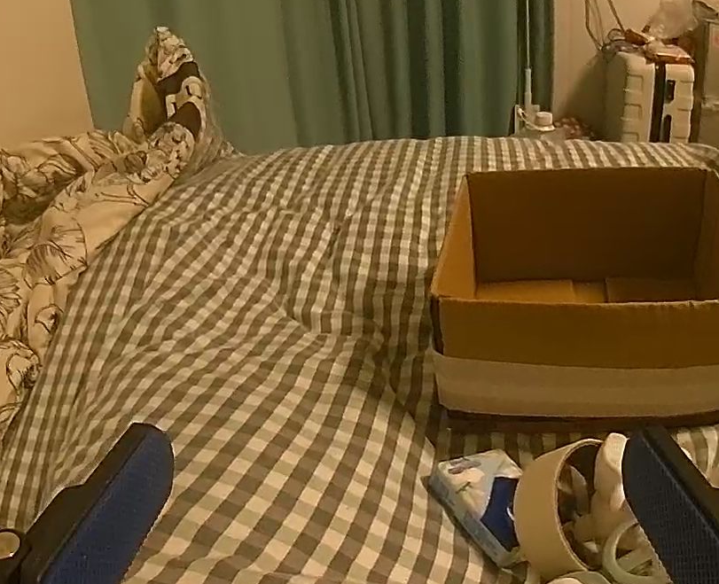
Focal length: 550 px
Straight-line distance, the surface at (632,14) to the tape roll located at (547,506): 229.8 centimeters.
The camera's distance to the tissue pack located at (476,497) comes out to 29.0 centimeters.
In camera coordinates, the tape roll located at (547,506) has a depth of 25.2 centimeters.
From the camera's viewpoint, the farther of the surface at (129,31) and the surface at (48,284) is the surface at (129,31).
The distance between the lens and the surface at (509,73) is 220.9 centimeters.
